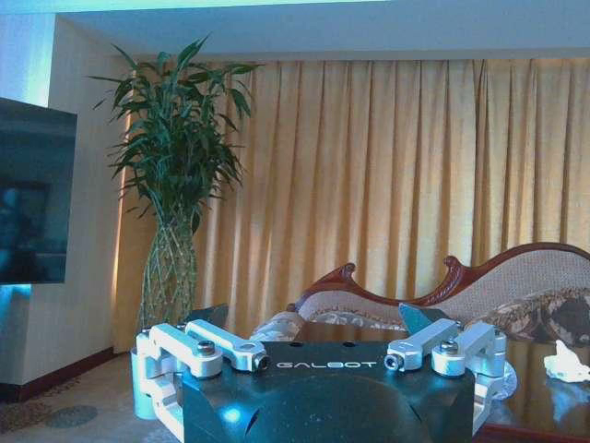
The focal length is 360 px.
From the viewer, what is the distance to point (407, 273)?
254.9cm

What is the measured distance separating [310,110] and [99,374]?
240.7 cm

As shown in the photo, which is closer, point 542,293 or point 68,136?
point 542,293

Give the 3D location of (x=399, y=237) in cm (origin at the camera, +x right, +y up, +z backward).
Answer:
(72.4, -8.2, -256.1)

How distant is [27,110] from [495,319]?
258.3cm

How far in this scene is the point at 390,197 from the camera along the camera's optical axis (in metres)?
2.586

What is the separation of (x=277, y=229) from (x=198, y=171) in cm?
83.5

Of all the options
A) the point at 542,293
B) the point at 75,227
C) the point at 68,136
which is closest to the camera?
the point at 542,293

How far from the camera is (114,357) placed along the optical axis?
9.199 ft

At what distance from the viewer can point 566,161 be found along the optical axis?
247.1cm

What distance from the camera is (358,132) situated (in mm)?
2650

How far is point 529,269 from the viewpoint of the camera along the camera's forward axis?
191.2cm

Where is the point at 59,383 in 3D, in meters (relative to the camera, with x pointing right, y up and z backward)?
(-1.522, -1.008, -2.301)

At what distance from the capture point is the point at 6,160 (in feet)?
5.988

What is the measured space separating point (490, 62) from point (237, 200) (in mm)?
2081

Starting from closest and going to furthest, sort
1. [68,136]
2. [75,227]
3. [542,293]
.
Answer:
[542,293] → [68,136] → [75,227]

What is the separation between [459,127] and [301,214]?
4.169 ft

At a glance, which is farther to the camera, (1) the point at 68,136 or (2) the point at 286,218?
(2) the point at 286,218

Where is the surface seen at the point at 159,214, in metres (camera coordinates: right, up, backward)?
(-0.764, 0.064, -2.019)

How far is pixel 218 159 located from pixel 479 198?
1.793 m

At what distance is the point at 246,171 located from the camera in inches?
108.30

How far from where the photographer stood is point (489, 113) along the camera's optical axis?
8.343ft

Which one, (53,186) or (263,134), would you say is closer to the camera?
(53,186)
